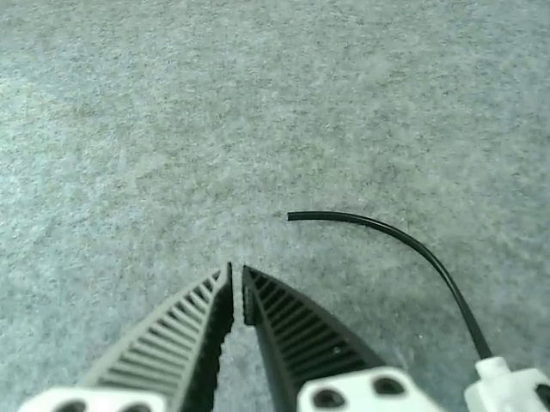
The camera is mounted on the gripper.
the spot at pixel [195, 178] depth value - 22cm
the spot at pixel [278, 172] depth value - 22cm
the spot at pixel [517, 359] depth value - 16cm
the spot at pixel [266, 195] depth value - 21cm
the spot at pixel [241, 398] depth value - 16cm
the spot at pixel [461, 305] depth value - 17cm
